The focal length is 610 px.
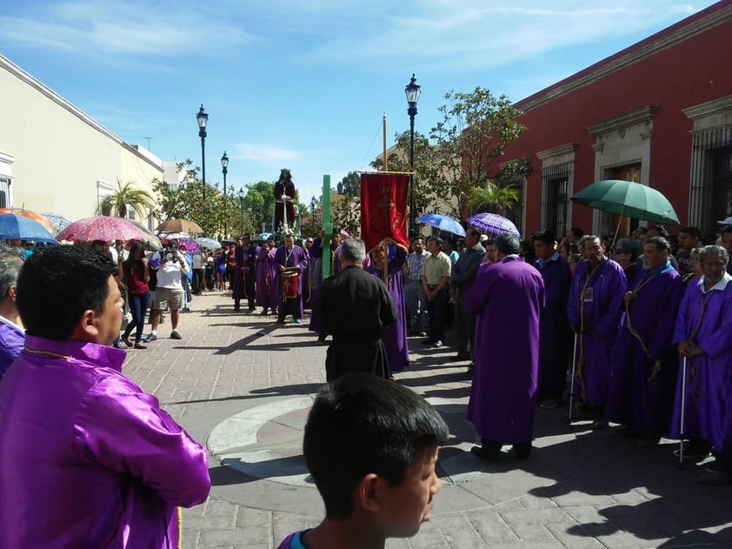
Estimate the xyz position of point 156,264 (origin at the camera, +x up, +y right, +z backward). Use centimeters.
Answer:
(24, -473, -1373)

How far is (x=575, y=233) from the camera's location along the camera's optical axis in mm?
9086

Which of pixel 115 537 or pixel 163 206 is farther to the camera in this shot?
pixel 163 206

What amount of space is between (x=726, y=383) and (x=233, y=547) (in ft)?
12.6

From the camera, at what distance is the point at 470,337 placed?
353 inches

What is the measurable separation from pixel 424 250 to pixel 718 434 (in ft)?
25.1

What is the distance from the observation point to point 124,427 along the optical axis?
154 centimetres

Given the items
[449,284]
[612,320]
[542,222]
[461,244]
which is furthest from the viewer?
[542,222]

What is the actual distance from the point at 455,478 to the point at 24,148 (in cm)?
1611

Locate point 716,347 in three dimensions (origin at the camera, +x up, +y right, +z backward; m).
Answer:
(-0.57, 2.73, -4.72)

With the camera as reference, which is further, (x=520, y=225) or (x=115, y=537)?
(x=520, y=225)

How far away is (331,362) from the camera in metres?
5.12

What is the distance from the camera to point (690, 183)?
37.8 ft

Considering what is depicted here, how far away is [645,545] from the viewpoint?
11.7 feet

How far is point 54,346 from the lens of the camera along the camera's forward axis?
1.63m

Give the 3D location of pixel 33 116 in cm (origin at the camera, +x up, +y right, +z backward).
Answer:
(440, -925, -1686)

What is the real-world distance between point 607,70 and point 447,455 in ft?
40.5

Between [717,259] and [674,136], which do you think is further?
[674,136]

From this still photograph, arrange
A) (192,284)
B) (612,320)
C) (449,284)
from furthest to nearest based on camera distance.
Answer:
(192,284) → (449,284) → (612,320)

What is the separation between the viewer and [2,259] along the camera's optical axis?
2965mm

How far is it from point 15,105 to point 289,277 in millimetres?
9113

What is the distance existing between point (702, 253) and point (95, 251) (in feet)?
15.4

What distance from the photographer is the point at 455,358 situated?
9.47 metres
